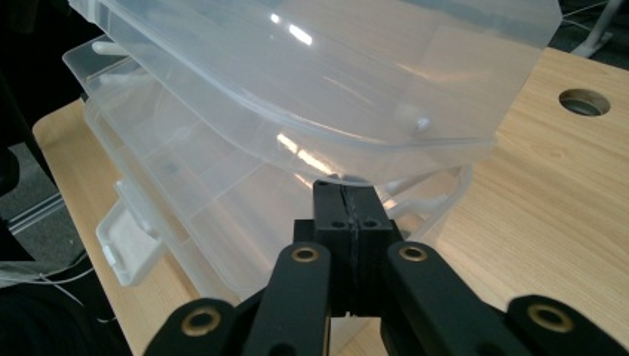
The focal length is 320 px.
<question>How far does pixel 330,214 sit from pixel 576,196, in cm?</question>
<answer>32 cm</answer>
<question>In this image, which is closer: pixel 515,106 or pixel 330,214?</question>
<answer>pixel 330,214</answer>
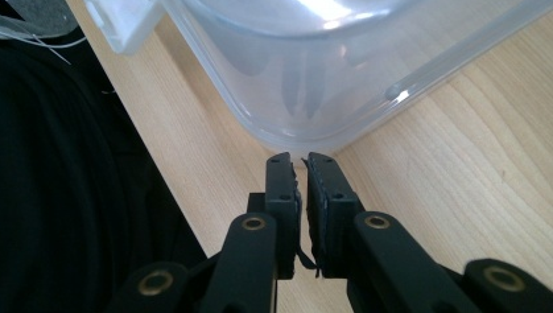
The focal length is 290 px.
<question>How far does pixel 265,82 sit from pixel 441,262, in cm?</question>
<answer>19 cm</answer>
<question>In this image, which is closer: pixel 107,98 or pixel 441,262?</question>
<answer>pixel 441,262</answer>
